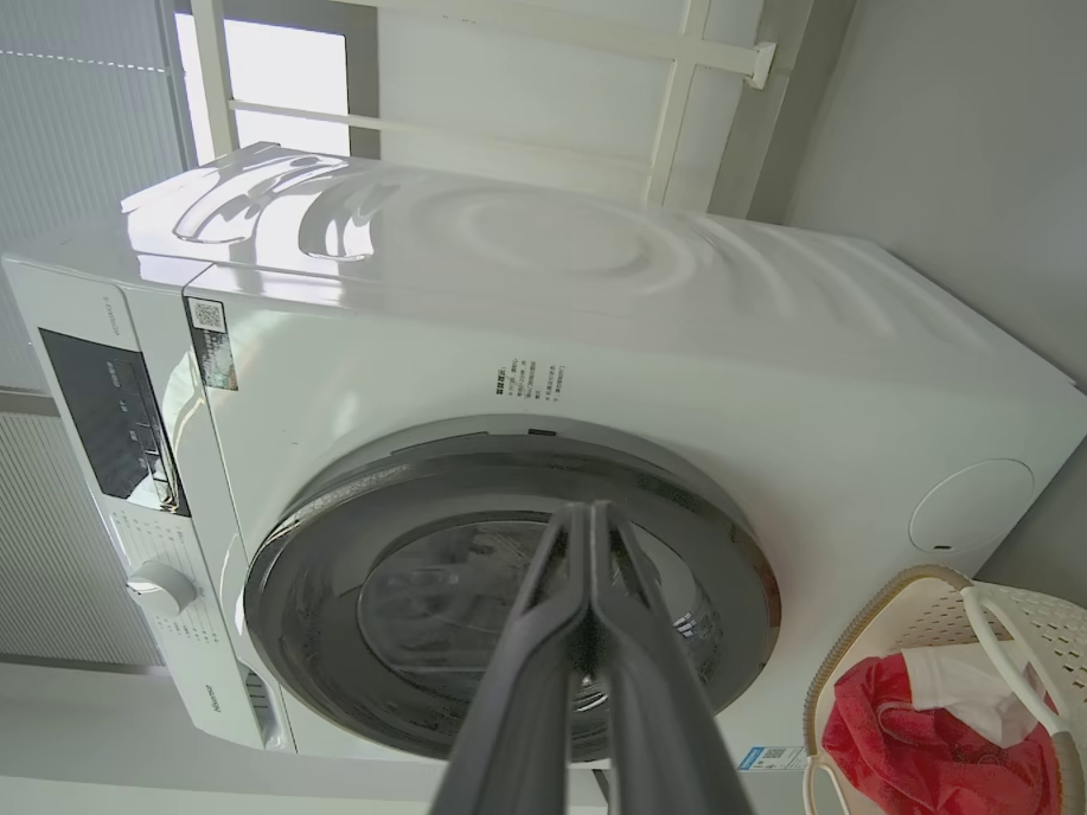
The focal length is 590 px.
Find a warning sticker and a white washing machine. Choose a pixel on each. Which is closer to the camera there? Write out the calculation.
Warning sticker: pixel (763, 759), depth ≈ 74.5 cm
White washing machine: pixel (378, 353), depth ≈ 40.6 cm
Comparison: 40.6 < 74.5
Answer: white washing machine
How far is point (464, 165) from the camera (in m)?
1.21
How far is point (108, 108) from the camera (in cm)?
117.5
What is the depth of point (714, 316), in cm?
46.6
